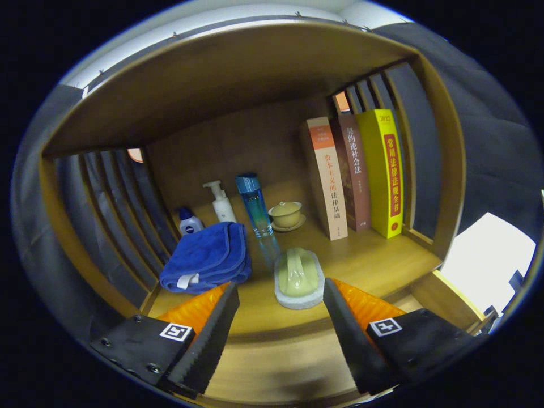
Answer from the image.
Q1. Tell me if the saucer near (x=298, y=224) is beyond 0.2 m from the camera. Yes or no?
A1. Yes

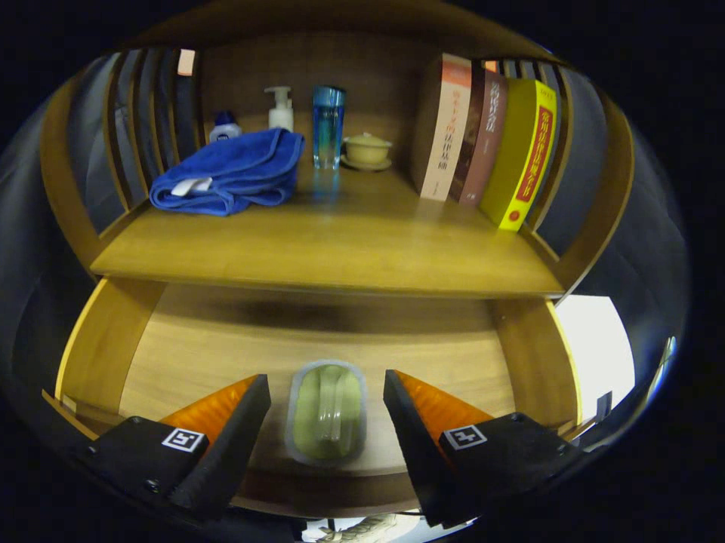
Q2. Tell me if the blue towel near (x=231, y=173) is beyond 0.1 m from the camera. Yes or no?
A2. Yes

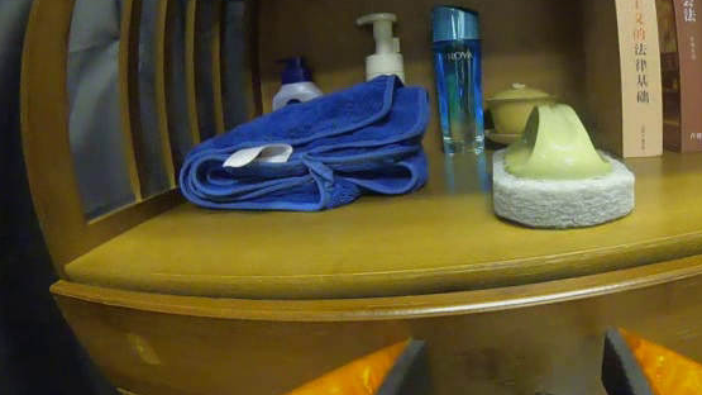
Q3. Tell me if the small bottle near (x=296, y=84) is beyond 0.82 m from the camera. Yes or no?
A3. No

